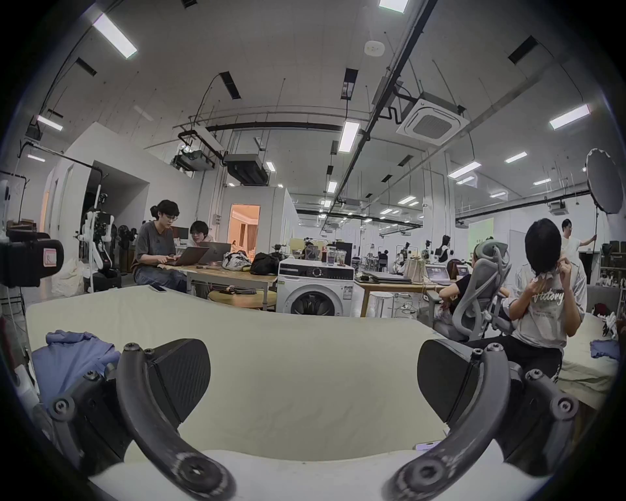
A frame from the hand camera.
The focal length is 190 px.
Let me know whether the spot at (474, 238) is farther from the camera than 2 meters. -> Yes
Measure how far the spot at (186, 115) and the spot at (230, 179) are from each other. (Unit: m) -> Roughly 2.98 meters
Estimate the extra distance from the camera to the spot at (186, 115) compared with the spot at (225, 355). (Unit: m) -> Roughly 3.67 meters
